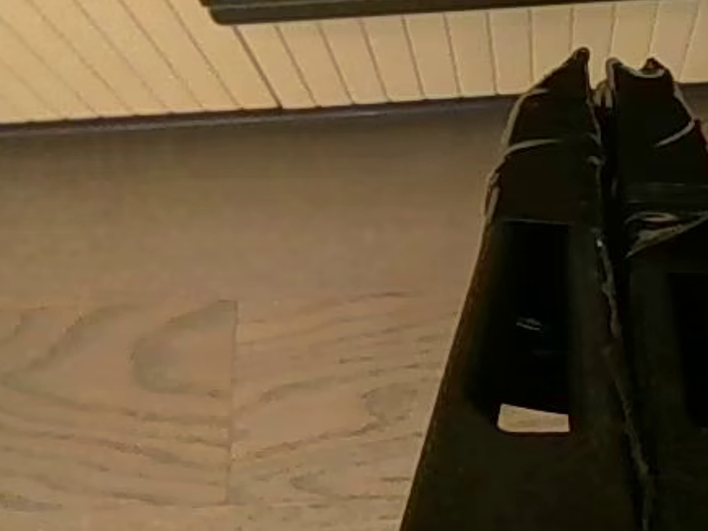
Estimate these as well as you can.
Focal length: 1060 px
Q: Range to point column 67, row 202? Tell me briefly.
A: Depth: 29.7 in.
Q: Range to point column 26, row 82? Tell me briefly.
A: Depth: 23.7 in.
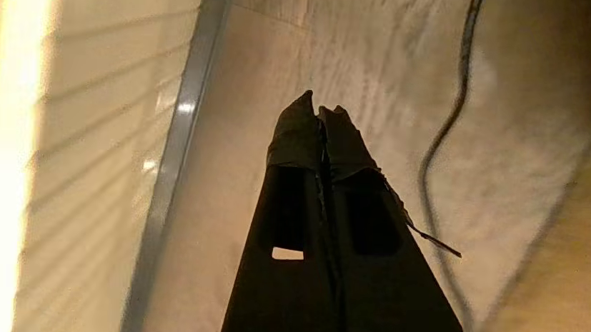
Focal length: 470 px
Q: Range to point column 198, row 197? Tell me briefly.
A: Depth: 24.7 in.
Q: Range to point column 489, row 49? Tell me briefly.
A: Depth: 20.5 in.
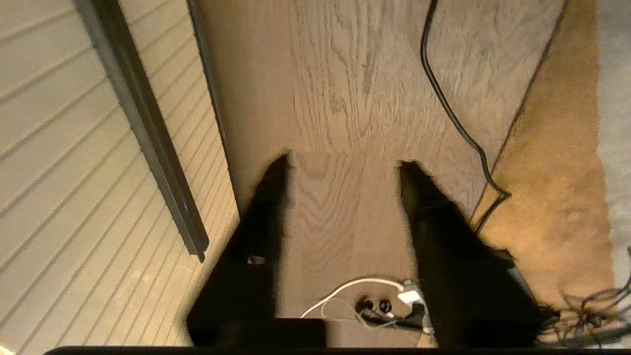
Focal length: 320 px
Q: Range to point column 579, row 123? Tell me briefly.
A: Depth: 20.1 in.
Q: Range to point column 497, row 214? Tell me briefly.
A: Depth: 26.2 in.
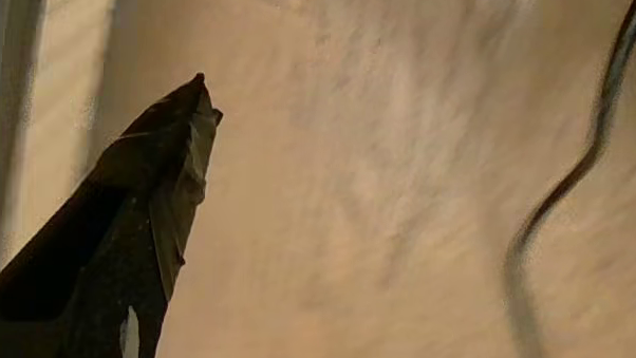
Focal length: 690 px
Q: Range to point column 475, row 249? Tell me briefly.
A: Depth: 20.2 in.
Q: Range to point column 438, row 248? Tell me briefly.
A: Depth: 20.2 in.
